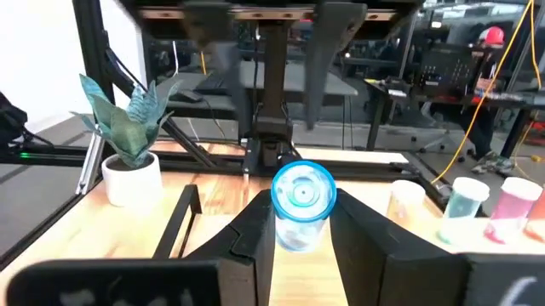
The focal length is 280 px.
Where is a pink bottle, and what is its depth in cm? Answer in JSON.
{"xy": [521, 191], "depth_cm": 25.0}
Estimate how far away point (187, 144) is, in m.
0.629
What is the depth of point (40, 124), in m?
2.510
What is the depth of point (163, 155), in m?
0.676
